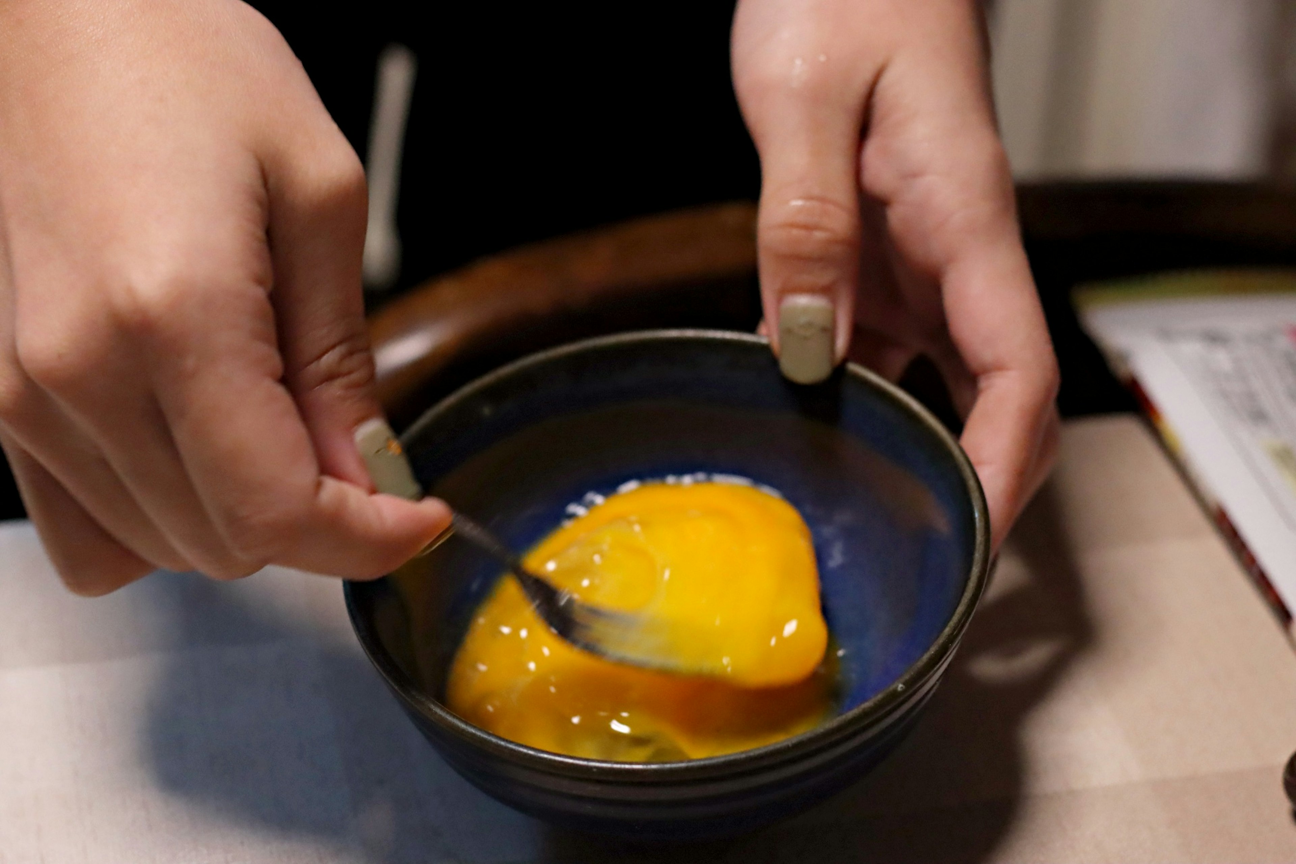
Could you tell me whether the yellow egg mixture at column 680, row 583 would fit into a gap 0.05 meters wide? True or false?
false

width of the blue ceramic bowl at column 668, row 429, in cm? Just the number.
13.0

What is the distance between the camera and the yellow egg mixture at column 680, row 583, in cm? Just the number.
32.1

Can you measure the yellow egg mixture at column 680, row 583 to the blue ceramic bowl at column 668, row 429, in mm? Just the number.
45

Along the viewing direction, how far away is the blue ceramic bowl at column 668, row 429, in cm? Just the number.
35.4

